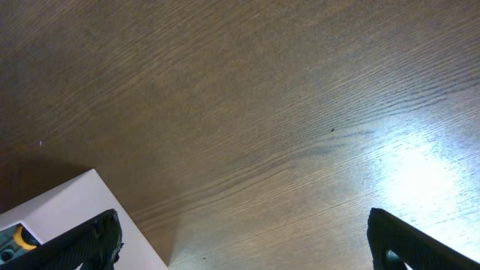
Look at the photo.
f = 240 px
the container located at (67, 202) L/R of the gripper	left
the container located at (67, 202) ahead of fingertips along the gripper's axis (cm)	13.5
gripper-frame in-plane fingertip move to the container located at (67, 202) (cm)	18.6 left, 10.6 down
